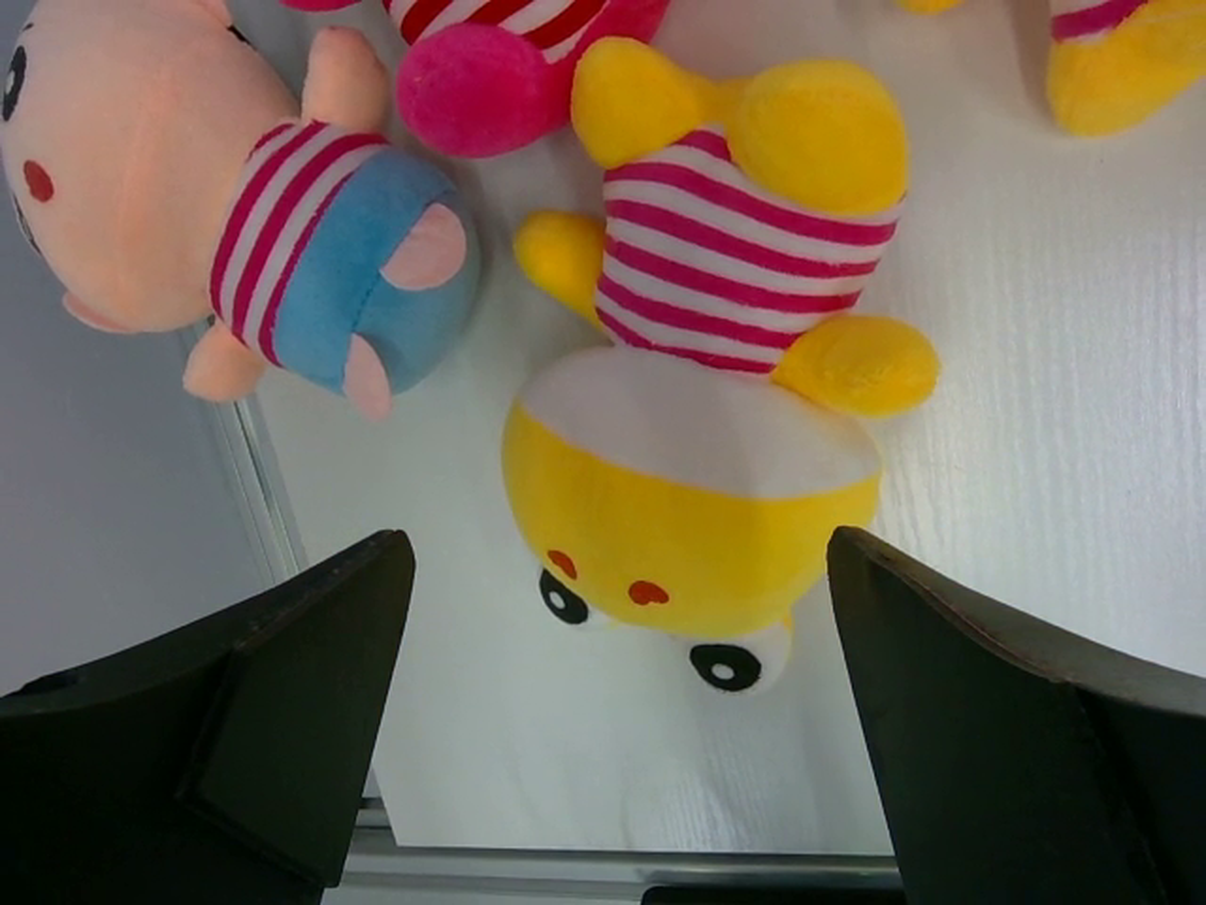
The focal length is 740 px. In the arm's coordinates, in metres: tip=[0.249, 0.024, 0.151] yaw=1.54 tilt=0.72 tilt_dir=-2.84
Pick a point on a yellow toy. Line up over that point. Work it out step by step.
Yellow toy: pixel (688, 460)
Going straight down, the gripper lands at: (674, 486)
Offset right in the image ~ 0.003 m
Offset up in the image ~ 0.007 m
Image right, in the arm's axes = (cos(yaw), sin(yaw)) = (cos(1.54), sin(1.54)) = (0.031, 1.000)
Image up, in the arm's axes = (-sin(yaw), cos(yaw)) = (-1.000, 0.031)
Move = offset right * image right + offset up * image up = 0.003 * (0.031, 1.000) + 0.007 * (-1.000, 0.031) = (-0.007, 0.003) m
Target = tip + move = (0.249, 0.024) + (-0.007, 0.003) = (0.242, 0.027) m
Length of the move = sqrt((-0.007)**2 + 0.003**2) = 0.008 m
Already lined up (within 0.02 m)? 0.008 < 0.02, so yes
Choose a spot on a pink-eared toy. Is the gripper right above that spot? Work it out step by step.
Pink-eared toy: pixel (181, 197)
Going straight down, the gripper lands at: (674, 486)
Offset right in the image ~ -0.156 m
Offset up in the image ~ 0.083 m
Image right, in the arm's axes = (cos(yaw), sin(yaw)) = (cos(1.54), sin(1.54)) = (0.031, 1.000)
Image up, in the arm's axes = (-sin(yaw), cos(yaw)) = (-1.000, 0.031)
Move = offset right * image right + offset up * image up = -0.156 * (0.031, 1.000) + 0.083 * (-1.000, 0.031) = (-0.088, -0.153) m
Target = tip + move = (0.249, 0.024) + (-0.088, -0.153) = (0.161, -0.129) m
Length of the move = sqrt((-0.088)**2 + (-0.153)**2) = 0.177 m
Lined up (within 0.02 m)? 0.177 >= 0.02, so no
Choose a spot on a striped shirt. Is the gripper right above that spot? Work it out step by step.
Striped shirt: pixel (722, 272)
Going straight down, the gripper lands at: (674, 486)
Offset right in the image ~ 0.010 m
Offset up in the image ~ 0.057 m
Image right, in the arm's axes = (cos(yaw), sin(yaw)) = (cos(1.54), sin(1.54)) = (0.031, 1.000)
Image up, in the arm's axes = (-sin(yaw), cos(yaw)) = (-1.000, 0.031)
Move = offset right * image right + offset up * image up = 0.010 * (0.031, 1.000) + 0.057 * (-1.000, 0.031) = (-0.057, 0.012) m
Target = tip + move = (0.249, 0.024) + (-0.057, 0.012) = (0.192, 0.036) m
Length of the move = sqrt((-0.057)**2 + 0.012**2) = 0.058 m
Lined up (within 0.02 m)? 0.058 >= 0.02, so no
